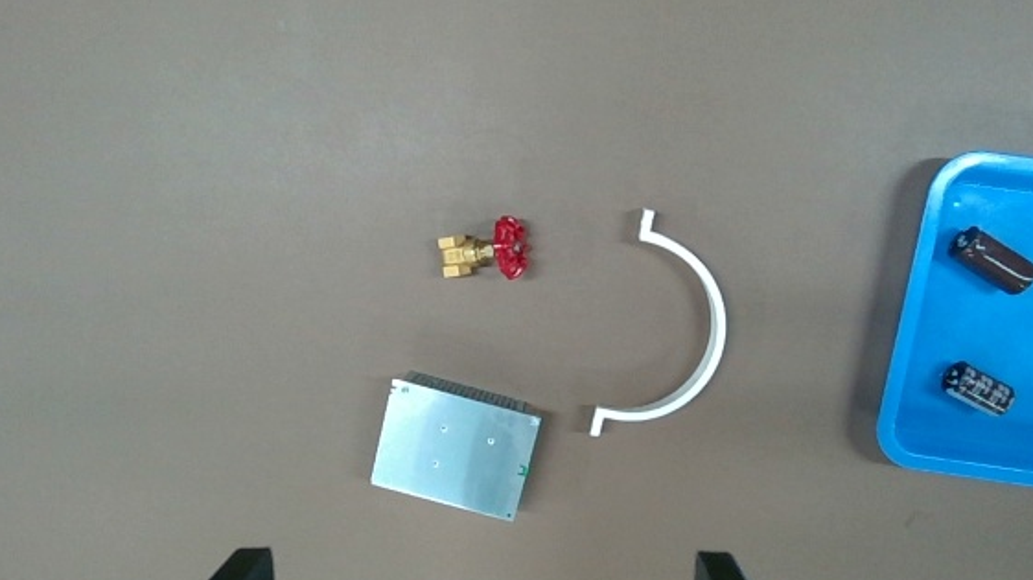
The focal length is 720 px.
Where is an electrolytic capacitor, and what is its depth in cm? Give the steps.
Position in the image: (991, 258)
Endpoints: (955, 236), (1030, 284)
Apparent span = √((1030 - 955)² + (284 - 236)²) = 89 px
Actual span ≈ 6.7 cm
Distance from the camera = focal length × actual span / apparent span = 720 × 6.7 / 89 = 54.2 cm
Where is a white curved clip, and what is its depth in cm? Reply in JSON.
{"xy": [647, 413], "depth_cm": 61.0}
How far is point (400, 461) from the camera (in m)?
0.618
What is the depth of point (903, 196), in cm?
59.2
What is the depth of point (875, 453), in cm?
62.8
